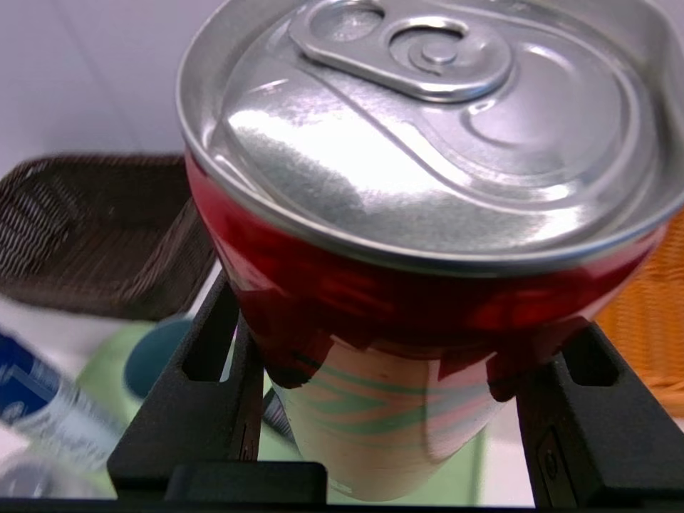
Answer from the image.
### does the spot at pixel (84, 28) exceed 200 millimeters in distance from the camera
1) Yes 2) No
1) Yes

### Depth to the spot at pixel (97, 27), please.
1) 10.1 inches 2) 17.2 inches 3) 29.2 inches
2) 17.2 inches

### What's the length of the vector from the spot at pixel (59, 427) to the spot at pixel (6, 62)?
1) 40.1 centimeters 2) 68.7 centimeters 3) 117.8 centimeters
1) 40.1 centimeters

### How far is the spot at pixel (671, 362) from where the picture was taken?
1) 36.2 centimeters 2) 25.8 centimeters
1) 36.2 centimeters

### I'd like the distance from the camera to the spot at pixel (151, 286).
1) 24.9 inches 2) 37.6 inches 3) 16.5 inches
3) 16.5 inches

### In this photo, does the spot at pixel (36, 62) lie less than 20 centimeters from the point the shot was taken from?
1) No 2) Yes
1) No

